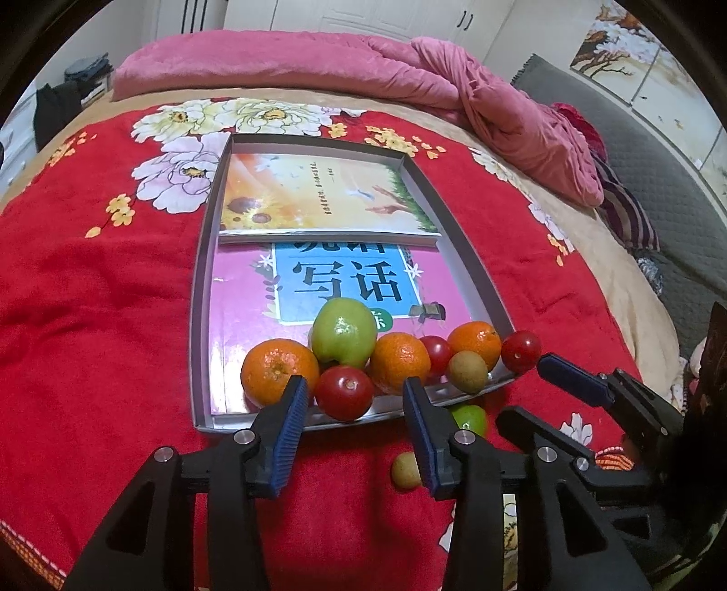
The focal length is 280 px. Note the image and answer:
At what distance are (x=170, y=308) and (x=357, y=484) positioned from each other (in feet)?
0.54

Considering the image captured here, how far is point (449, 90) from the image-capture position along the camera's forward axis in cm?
56.2

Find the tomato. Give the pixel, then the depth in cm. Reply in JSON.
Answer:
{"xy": [344, 393], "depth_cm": 12.4}

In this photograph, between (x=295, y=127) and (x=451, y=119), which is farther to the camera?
(x=451, y=119)

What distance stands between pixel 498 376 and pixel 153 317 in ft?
0.81

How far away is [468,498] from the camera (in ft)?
0.17

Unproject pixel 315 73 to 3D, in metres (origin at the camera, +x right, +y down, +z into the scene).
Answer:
(-0.094, -0.527, 0.452)

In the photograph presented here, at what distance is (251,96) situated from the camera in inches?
15.87

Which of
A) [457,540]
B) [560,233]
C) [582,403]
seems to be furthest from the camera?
[560,233]

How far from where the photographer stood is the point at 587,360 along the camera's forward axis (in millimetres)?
248

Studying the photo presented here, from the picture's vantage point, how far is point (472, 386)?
0.15 meters

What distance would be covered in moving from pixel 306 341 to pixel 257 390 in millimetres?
57

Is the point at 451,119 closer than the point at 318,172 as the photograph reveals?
No

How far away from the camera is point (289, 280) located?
20.0cm

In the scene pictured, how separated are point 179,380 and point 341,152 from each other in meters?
0.29

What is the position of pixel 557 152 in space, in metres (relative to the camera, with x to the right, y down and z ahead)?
(0.508, -0.405, 0.493)

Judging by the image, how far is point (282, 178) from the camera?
9.91 inches

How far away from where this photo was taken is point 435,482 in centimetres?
6.4
